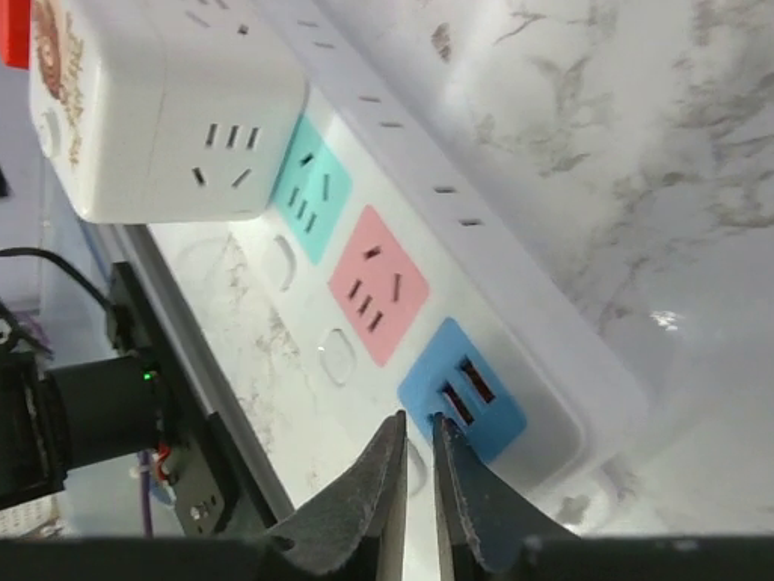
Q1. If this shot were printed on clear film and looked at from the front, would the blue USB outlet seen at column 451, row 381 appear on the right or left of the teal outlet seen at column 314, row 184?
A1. right

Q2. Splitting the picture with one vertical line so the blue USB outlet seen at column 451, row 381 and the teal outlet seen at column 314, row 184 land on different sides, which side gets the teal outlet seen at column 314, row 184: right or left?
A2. left

